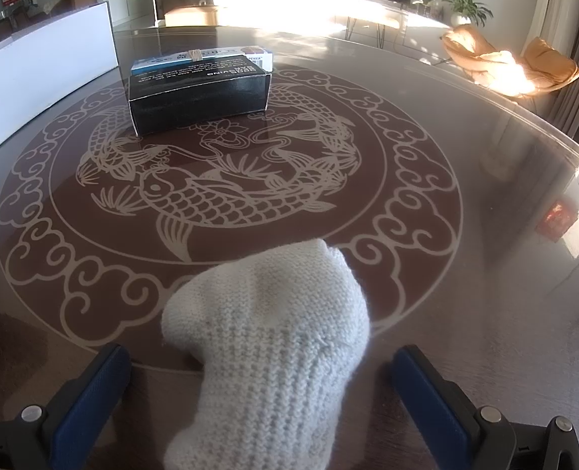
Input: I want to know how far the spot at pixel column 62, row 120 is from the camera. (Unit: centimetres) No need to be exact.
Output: About 23cm.
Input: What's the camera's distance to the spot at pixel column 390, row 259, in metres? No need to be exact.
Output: About 0.15m.
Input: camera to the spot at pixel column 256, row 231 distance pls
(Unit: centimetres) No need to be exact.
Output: About 15cm.
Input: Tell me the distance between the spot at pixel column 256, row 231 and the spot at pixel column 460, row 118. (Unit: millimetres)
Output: About 271mm.
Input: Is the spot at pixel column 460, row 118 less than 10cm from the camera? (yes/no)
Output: No.
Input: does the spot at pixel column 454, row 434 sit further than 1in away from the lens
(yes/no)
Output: Yes.
